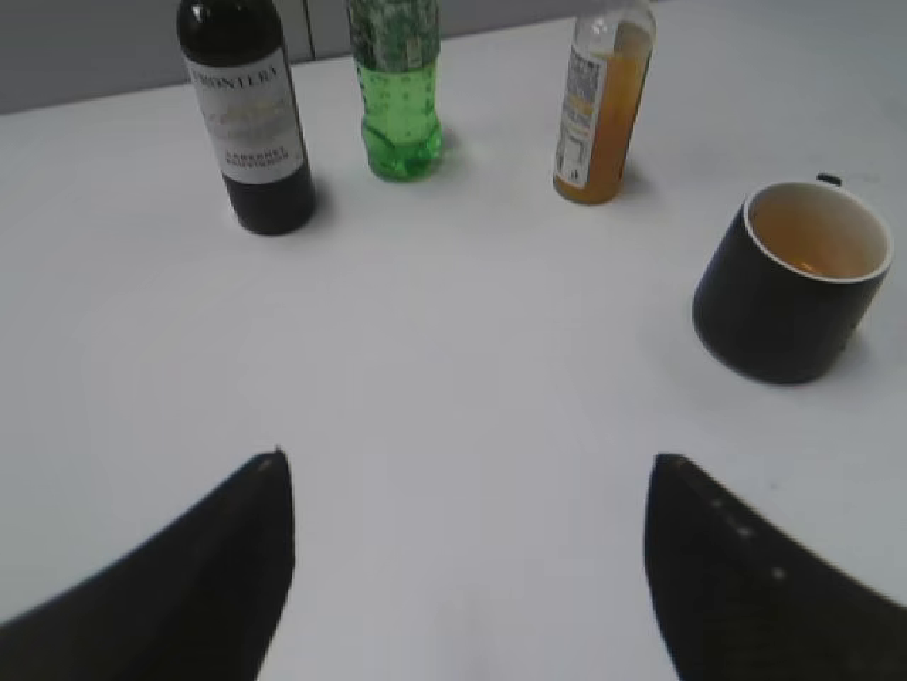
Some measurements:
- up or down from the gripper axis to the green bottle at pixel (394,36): Up
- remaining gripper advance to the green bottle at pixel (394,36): 437 millimetres
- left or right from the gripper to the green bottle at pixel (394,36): Left
